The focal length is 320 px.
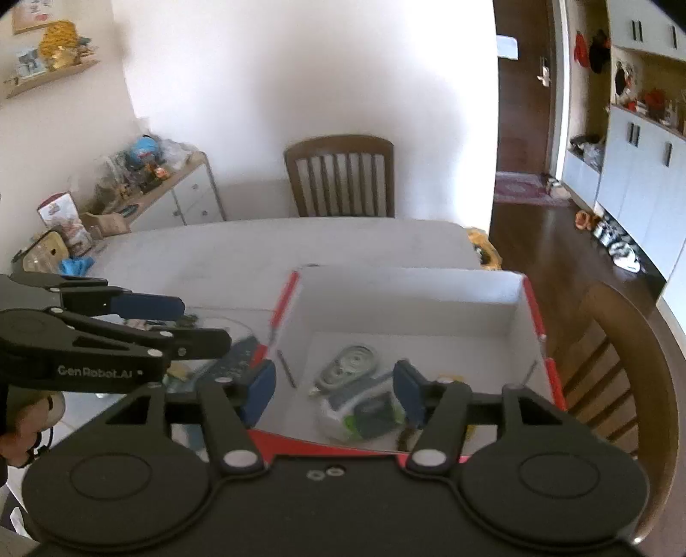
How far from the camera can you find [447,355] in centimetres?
39.2

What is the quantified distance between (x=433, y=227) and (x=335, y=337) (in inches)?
13.31

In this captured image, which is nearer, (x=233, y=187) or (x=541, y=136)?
(x=233, y=187)

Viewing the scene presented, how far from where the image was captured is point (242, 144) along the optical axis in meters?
1.284

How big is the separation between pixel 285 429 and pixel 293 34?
4.300 feet

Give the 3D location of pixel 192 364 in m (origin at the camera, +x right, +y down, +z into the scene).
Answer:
(-0.215, 0.107, 0.437)

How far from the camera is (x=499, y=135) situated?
7.772 ft

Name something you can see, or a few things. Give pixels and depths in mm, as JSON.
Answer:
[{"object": "white bag", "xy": [365, 411], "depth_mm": 306}, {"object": "grey round tape dispenser", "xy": [352, 364], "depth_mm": 384}, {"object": "wooden chair", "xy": [340, 175], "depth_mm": 1315}]

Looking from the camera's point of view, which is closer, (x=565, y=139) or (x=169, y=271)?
(x=169, y=271)

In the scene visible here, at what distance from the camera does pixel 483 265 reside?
1287 millimetres

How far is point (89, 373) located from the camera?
0.098m

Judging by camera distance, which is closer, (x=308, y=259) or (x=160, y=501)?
(x=160, y=501)

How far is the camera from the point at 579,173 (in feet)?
6.517

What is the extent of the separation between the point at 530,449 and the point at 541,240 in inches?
89.36

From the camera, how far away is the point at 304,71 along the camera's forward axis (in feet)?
3.413

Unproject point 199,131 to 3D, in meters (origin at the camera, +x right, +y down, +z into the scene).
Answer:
(-0.636, -0.753, 1.250)

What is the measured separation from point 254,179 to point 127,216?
64.4 cm

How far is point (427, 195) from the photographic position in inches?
52.52
